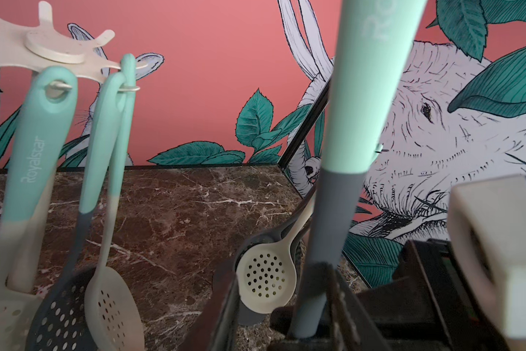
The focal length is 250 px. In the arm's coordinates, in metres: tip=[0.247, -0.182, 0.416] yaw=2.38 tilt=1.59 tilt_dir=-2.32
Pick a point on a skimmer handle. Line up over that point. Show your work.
Skimmer handle: at (365, 81)
Where the gripper would land: (281, 282)
Offset right in the picture ≈ -0.019 m (measured parallel to the ground, though from here the point appears right of the landing spot)
Offset up in the picture ≈ -0.008 m (measured parallel to the ground, though from here the point appears above the landing spot)
Picture right, in the arm's axes = (cos(yaw), sin(yaw)) = (cos(2.38), sin(2.38)) = (-0.724, 0.690)
Picture up, in the arm's axes = (-sin(yaw), cos(yaw)) = (-0.690, -0.724)
Move = offset right × picture right + offset up × picture up = -0.019 × (-0.724, 0.690) + (-0.008) × (-0.690, -0.724) = (0.019, -0.007) m
Goal = tip + move = (0.247, -0.182) + (0.019, -0.007) = (0.266, -0.189) m
Length of the move = √(0.019² + (-0.007)²) = 0.02025 m
Lined up already (within 0.02 m)? 0.02025 ≥ 0.02, so no
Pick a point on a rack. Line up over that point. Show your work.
Rack: at (56, 51)
Where the gripper would land: (281, 282)
Offset right in the picture ≈ -0.139 m
Offset up in the picture ≈ 0.073 m
Picture right, in the arm's axes = (cos(yaw), sin(yaw)) = (cos(2.38), sin(2.38)) = (-0.724, 0.690)
Picture up, in the arm's axes = (-sin(yaw), cos(yaw)) = (-0.690, -0.724)
Move = offset right × picture right + offset up × picture up = -0.139 × (-0.724, 0.690) + 0.073 × (-0.690, -0.724) = (0.050, -0.149) m
Goal = tip + move = (0.247, -0.182) + (0.050, -0.149) = (0.297, -0.331) m
Length of the move = √(0.050² + (-0.149)²) = 0.157 m
Lined up already (within 0.02 m)? 0.157 ≥ 0.02, so no
